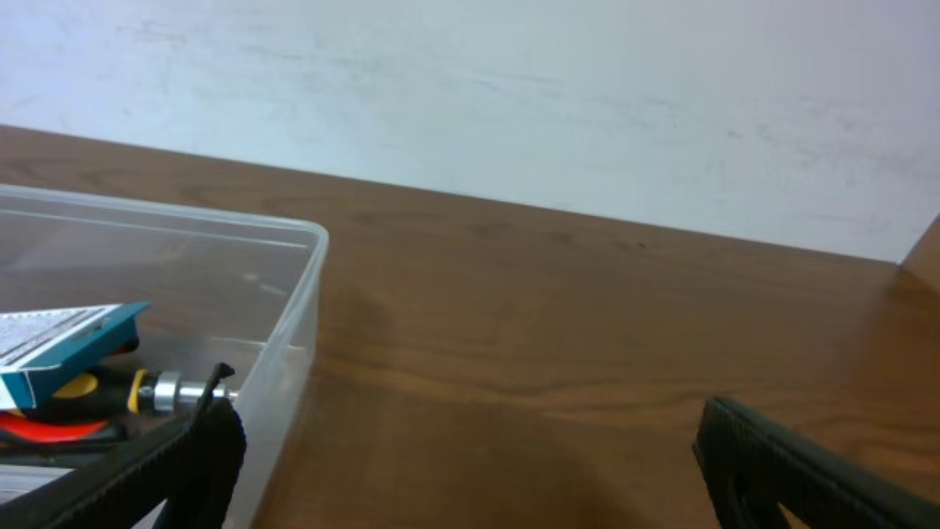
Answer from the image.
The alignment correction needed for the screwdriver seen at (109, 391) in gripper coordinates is 0.196 m left and 0.100 m down.
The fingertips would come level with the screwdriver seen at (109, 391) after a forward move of 0.132 m.
